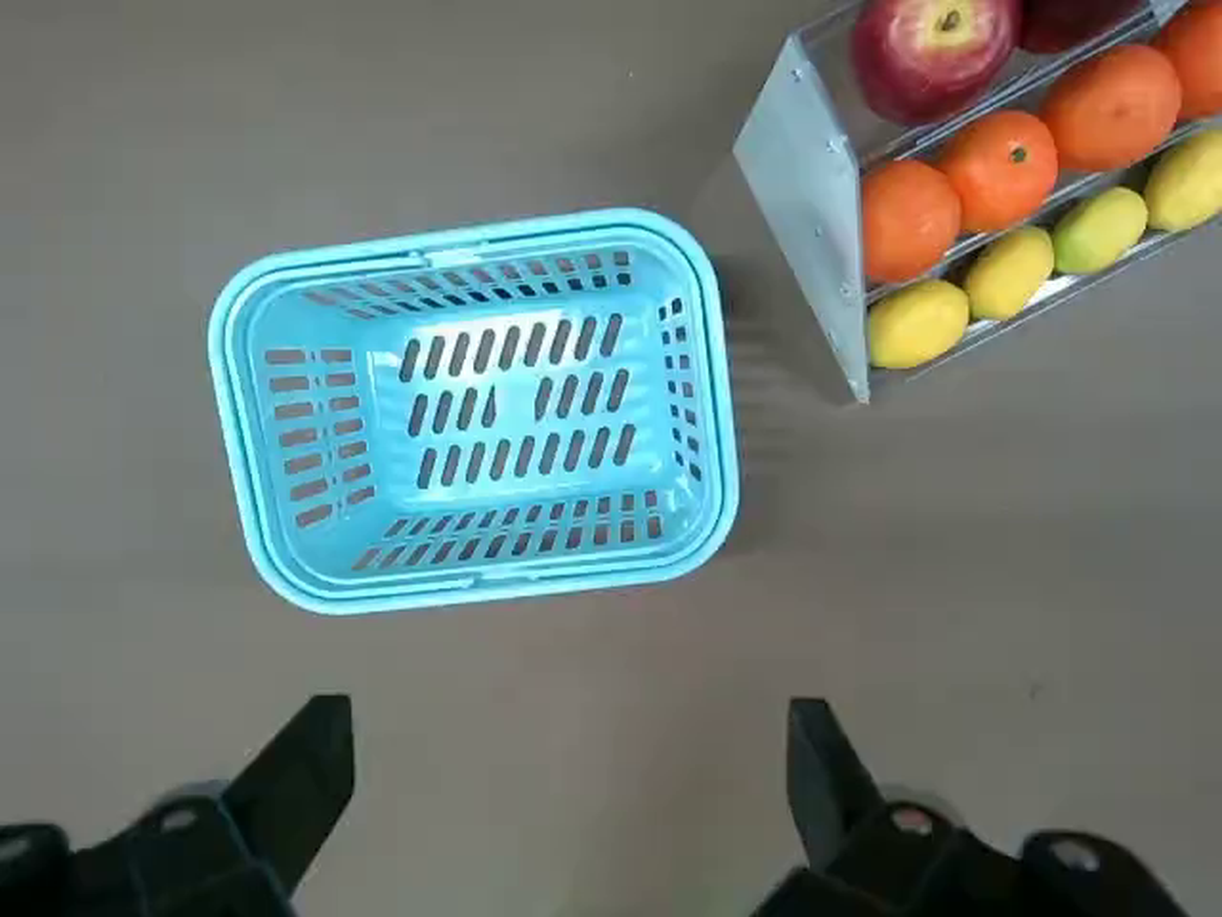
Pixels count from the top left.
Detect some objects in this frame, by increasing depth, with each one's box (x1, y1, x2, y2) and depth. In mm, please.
red apple: [852, 0, 1022, 124]; 363 mm
orange fruit: [1041, 44, 1182, 172]; 447 mm
orange fruit: [861, 160, 960, 283]; 451 mm
metal fruit rack: [735, 0, 1222, 403]; 457 mm
orange fruit: [938, 111, 1058, 231]; 459 mm
blue plastic basket: [208, 210, 739, 613]; 641 mm

